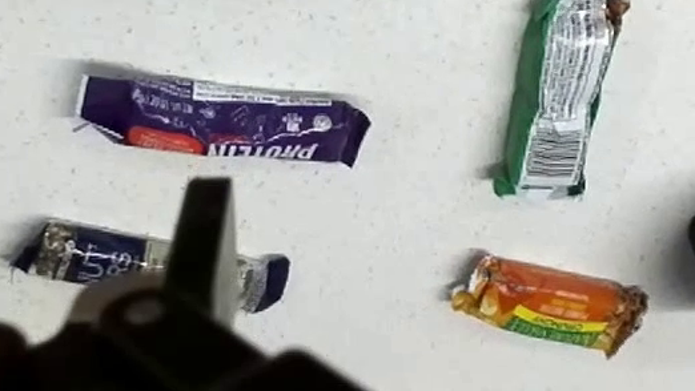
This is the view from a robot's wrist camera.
The depth of the orange bar @ x=551, y=301 is 61 centimetres.
Between the purple bar @ x=225, y=123 and the point at x=51, y=185, the distance is 11 centimetres.
In camera coordinates, the point at x=51, y=185 has a depth of 52 centimetres.
The scene depth at the purple bar @ x=225, y=123 is 48 centimetres.
From the lens, the dark blue bar @ x=92, y=253 is about 54 centimetres away.
The Euclidean distance from the green bar @ x=558, y=85 to the point at x=280, y=232 measures 18 centimetres.
